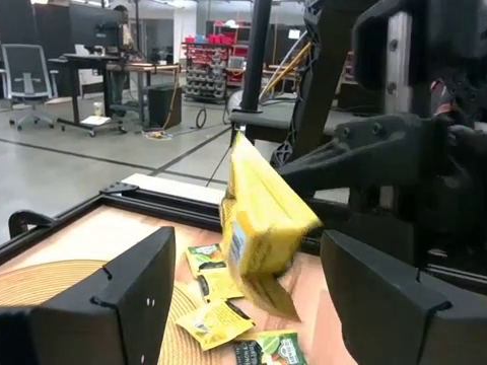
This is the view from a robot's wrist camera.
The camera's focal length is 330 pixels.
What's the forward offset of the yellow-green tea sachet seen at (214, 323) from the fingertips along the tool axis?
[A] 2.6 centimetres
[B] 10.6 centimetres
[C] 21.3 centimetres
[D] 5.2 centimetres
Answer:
C
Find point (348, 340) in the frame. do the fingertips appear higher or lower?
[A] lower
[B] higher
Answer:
B
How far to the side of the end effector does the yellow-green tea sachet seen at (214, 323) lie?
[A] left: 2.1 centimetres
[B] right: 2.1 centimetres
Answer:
A
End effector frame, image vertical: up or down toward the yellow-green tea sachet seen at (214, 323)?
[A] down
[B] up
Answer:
A
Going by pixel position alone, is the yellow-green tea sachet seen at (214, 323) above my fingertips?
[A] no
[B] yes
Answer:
A
